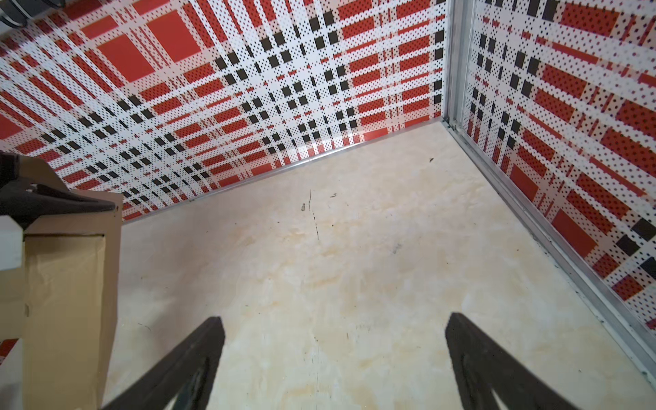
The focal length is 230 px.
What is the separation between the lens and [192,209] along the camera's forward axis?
67.1 centimetres

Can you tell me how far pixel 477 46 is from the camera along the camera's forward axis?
18.54 inches

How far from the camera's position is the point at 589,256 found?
344mm

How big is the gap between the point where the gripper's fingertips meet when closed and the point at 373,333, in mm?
280

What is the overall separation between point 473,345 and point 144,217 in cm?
90.5

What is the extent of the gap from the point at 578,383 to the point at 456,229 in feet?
0.685

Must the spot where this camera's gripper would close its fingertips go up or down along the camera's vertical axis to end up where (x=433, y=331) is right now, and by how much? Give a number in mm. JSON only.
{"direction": "down", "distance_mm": 118}

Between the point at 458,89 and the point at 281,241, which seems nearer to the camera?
the point at 281,241

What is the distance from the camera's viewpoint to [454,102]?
582 mm

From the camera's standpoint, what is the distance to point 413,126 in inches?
24.71

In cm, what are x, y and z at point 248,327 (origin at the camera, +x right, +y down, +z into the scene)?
(-14.4, 20.6, 39.5)

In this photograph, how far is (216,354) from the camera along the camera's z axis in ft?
0.295

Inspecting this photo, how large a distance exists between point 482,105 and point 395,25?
0.249m

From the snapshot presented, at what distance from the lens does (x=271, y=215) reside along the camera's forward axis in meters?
0.552

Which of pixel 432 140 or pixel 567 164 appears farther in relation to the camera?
pixel 432 140

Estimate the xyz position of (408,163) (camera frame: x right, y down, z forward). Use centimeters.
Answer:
(17.3, -7.7, 52.5)

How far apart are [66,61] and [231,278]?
528mm

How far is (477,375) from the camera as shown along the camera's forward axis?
79mm

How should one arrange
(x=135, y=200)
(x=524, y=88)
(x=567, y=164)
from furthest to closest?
(x=135, y=200)
(x=524, y=88)
(x=567, y=164)

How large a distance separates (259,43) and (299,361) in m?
0.564

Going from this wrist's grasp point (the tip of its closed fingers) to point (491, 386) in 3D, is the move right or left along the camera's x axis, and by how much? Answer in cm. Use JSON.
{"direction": "right", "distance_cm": 5.1}

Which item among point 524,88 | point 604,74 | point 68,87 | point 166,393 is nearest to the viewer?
point 166,393

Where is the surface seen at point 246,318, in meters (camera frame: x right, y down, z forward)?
(-0.152, 0.197, 0.407)

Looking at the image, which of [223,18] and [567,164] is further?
[223,18]

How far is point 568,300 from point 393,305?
0.713 feet

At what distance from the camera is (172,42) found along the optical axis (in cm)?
46.5

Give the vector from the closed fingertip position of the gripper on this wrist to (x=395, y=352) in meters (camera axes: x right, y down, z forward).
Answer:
(0.086, 0.144, 0.219)
